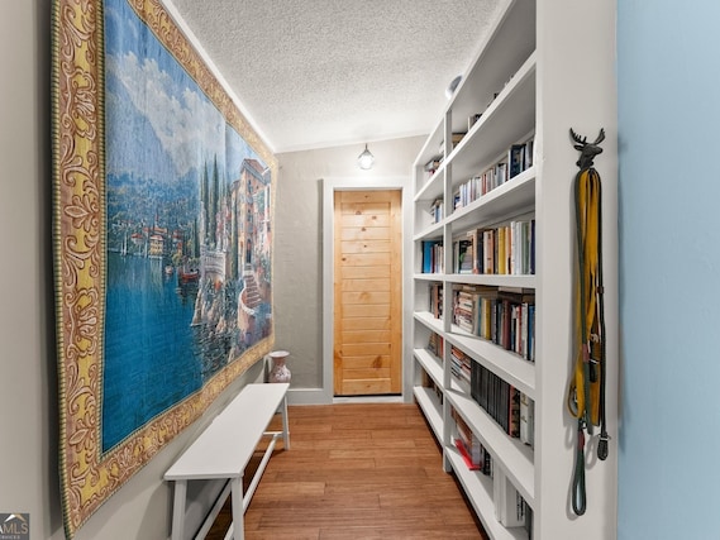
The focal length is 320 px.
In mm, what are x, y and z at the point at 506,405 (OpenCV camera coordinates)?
(648, 601, 1450)

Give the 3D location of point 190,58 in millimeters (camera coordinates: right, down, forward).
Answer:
(-735, -912, 1382)

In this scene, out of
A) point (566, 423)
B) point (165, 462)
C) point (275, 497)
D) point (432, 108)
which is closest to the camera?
point (566, 423)

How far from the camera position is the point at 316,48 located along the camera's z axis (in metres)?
1.72

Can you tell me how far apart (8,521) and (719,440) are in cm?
156

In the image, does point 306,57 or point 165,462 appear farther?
point 306,57

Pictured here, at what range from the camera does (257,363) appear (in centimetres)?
255

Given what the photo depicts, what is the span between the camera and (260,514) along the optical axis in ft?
5.32

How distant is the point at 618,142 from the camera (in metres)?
0.98

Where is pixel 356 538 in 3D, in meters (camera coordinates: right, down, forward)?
(-0.02, 1.23, 1.48)

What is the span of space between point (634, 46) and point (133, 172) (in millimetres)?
1519

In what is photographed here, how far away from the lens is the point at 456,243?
225 cm

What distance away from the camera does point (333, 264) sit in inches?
119

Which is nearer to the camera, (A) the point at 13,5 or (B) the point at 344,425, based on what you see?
(A) the point at 13,5

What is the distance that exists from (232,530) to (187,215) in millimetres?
1271

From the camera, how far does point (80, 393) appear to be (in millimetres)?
789

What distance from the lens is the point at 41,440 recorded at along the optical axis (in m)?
0.76

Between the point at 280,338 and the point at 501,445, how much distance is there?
2.12 meters

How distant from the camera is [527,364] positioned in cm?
131

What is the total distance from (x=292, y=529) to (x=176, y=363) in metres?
0.99

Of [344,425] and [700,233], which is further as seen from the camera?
[344,425]

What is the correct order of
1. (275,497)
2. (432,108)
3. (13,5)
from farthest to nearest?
(432,108), (275,497), (13,5)

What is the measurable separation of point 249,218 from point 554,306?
183cm
